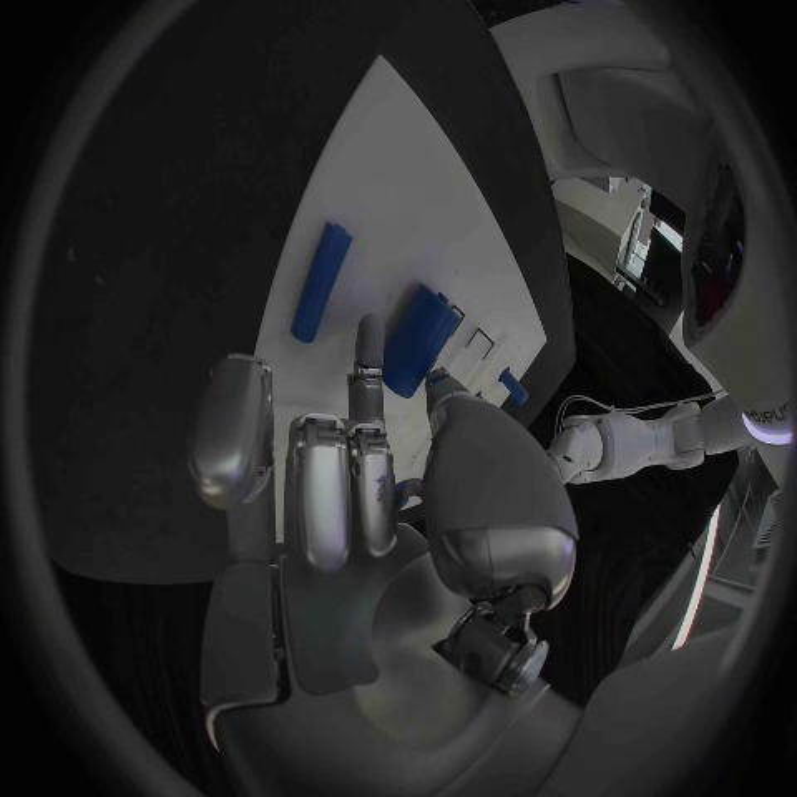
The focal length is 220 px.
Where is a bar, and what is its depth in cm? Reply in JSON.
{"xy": [319, 303], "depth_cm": 10.5}
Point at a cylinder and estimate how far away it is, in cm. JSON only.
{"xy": [415, 341], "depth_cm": 14.1}
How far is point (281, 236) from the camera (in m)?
0.089
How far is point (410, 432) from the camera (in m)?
0.250
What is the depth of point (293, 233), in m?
0.090
